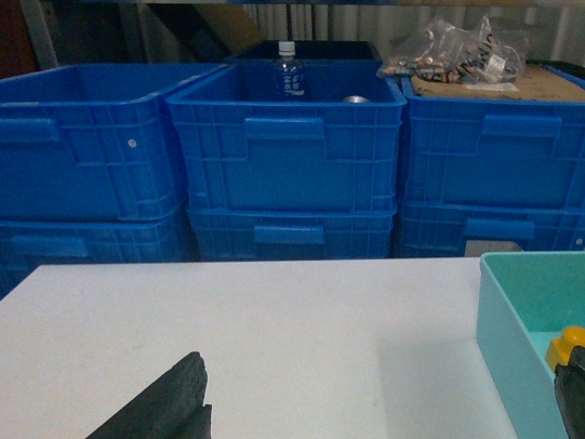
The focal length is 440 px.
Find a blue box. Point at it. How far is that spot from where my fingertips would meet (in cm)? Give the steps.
Where the fingertips would meet: at (386, 357), depth: about 10.0 cm
Blue box: at (320, 154), depth: about 59.6 cm
Ahead = object depth - fingertip depth = 59.6 - 10.0 = 49.6 cm
Right of the fingertips: about -4.7 cm
Down from the fingertips: about -16.5 cm
Distance = sqrt(ahead^2 + right^2 + down^2) = sqrt(49.6^2 + (-4.7)^2 + (-16.5)^2) = 52.5 cm
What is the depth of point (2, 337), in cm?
48.1
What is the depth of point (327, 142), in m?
0.58
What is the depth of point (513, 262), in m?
0.44
